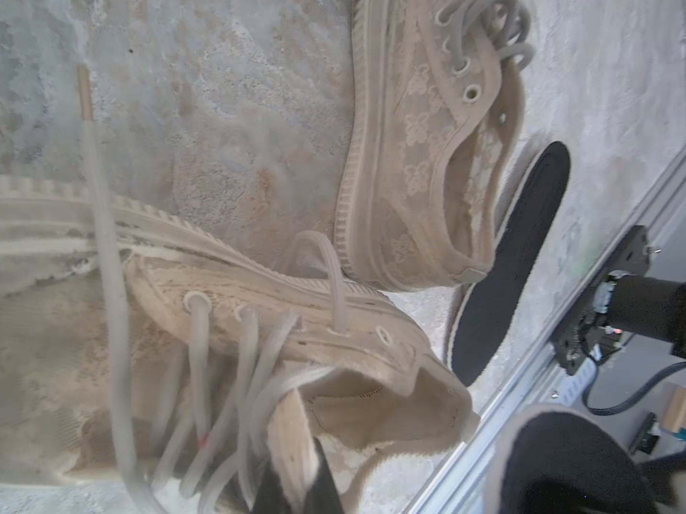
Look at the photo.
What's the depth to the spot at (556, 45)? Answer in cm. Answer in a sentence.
From the lens, the spot at (556, 45) is about 33.4 cm away.
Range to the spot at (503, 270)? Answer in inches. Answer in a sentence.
From where the picture was taken, the spot at (503, 270) is about 13.2 in away.
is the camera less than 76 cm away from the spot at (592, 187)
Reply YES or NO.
YES.
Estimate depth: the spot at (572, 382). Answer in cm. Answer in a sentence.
The spot at (572, 382) has a depth from the camera of 45.2 cm.
